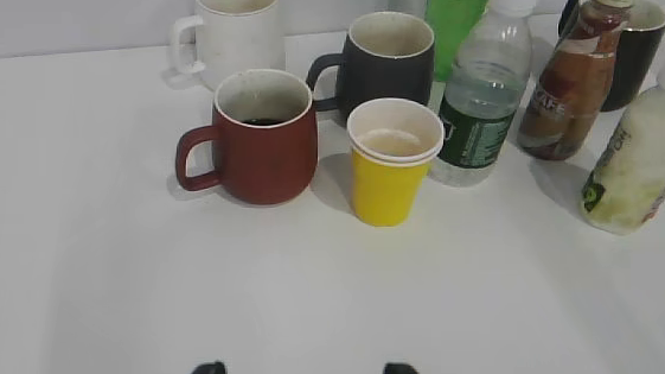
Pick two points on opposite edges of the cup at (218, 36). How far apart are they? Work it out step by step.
Physical size ~ 10.7 cm
Edges: (170, 40), (282, 31)
Size in pixels = sqrt((282 - 170)**2 + (40 - 31)**2) = 112 px
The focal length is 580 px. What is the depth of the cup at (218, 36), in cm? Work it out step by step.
Depth = focal length * physical size / size in pixels = 580 * 10.7 / 112 = 55.4 cm
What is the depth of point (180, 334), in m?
0.40
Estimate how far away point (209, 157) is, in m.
0.53
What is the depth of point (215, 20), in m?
0.54
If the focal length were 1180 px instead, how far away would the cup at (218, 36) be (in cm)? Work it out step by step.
Depth = focal length * physical size / size in pixels = 1180 * 10.7 / 112 = 112.7 cm
